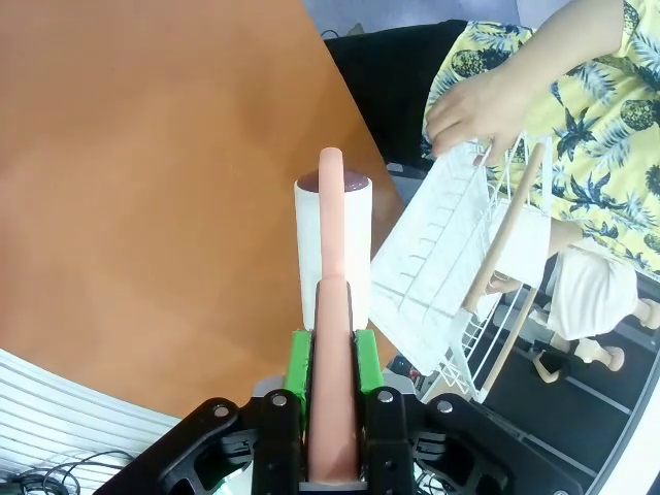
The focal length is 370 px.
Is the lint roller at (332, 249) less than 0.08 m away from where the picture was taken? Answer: No.
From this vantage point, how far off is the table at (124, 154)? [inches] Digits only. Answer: 14.3
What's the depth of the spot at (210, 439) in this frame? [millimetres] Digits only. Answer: 86
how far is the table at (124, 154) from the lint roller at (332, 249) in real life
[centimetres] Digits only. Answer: 31.4
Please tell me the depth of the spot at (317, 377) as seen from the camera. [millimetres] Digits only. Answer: 121
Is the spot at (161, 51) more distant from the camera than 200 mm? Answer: Yes.
